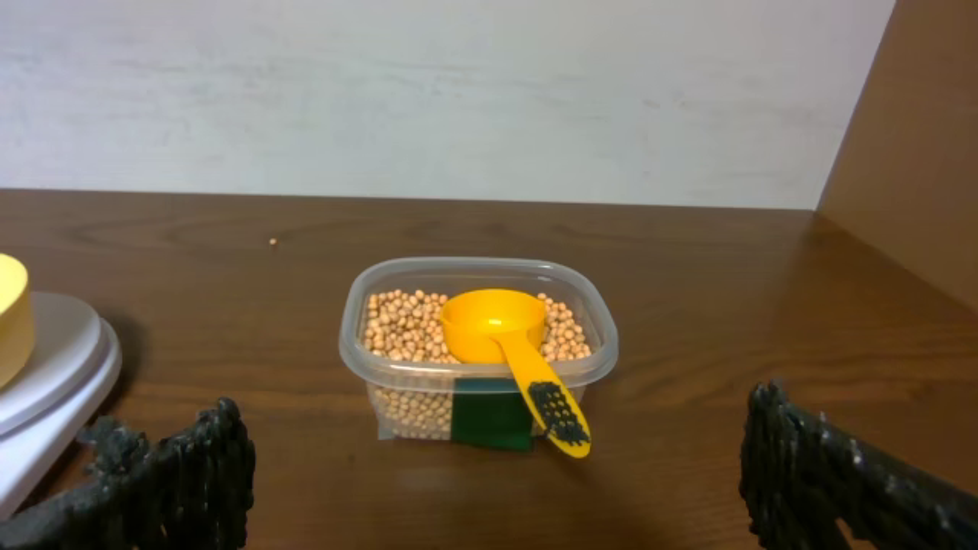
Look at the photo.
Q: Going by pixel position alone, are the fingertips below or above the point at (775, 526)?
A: Above
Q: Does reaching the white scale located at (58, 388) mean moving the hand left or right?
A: Left
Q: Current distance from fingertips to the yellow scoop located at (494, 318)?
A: About 220 mm
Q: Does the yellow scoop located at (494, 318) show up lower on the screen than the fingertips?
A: No
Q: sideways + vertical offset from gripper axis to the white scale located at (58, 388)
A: Left: 238 mm, down: 102 mm
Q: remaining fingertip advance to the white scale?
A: About 148 mm
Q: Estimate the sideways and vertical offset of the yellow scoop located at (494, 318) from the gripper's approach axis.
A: Right: 5 mm, down: 86 mm
